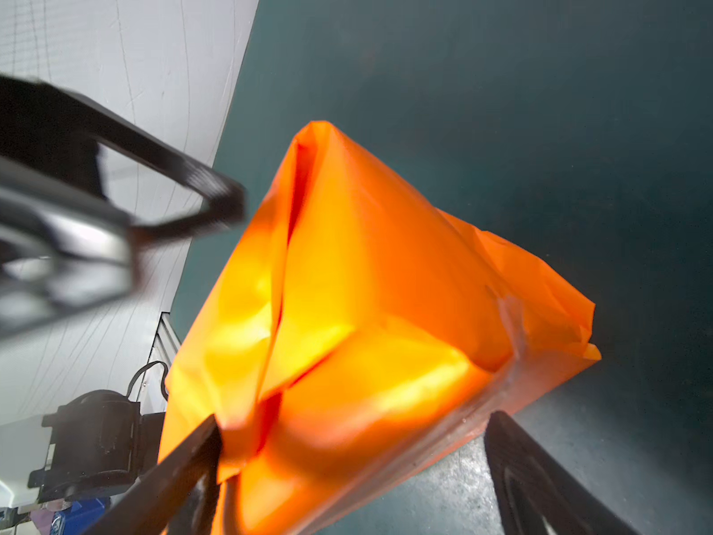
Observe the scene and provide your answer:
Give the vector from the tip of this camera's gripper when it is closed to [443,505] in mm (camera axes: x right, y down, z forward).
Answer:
(52, 79, 80)

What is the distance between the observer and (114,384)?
1.995 ft

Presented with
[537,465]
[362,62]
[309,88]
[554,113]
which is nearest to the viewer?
[537,465]

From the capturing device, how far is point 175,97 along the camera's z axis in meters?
0.545

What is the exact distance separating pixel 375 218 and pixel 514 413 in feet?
0.462

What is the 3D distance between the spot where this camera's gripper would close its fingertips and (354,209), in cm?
6.6

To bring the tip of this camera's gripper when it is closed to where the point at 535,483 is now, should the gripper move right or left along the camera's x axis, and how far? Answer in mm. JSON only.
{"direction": "right", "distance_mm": 41}

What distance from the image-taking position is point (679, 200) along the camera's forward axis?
0.137m

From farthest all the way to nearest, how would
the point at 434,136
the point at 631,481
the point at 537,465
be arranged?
the point at 434,136 → the point at 631,481 → the point at 537,465

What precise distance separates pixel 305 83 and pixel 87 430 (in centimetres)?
44.1

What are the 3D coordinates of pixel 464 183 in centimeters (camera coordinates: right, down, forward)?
(7.4, -5.4, 20.9)

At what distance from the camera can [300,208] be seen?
3.49 inches

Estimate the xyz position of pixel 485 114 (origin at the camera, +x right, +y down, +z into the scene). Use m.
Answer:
(0.089, -0.099, 0.208)

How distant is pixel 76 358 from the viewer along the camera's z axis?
1.805 feet

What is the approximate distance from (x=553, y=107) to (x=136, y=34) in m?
0.639

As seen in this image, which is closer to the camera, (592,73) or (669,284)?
(669,284)

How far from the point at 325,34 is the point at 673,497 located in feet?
1.567

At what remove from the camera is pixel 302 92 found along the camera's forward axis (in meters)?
0.391

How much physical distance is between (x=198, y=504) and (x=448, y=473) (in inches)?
5.71

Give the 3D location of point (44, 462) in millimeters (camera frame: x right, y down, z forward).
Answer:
(-287, 166, 270)

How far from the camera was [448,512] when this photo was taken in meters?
0.174

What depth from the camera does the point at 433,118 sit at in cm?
23.7

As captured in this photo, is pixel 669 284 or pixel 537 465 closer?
pixel 537 465

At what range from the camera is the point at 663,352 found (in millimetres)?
131

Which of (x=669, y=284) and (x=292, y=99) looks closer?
(x=669, y=284)

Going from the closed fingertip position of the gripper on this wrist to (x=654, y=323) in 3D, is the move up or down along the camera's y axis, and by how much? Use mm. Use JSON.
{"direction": "up", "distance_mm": 26}

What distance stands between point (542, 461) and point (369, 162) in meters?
0.081
